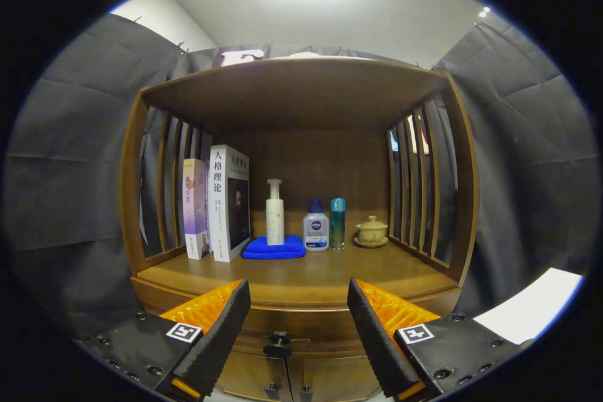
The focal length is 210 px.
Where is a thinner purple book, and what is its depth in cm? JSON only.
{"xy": [195, 208], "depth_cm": 37.9}
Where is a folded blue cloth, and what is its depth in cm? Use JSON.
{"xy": [275, 247], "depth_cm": 42.9}
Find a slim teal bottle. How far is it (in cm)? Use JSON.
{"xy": [338, 222], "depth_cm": 49.2}
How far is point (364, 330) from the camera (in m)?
0.09
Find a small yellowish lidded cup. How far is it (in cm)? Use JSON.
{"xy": [372, 231], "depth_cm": 48.0}
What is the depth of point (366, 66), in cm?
24.3
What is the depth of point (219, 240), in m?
0.38
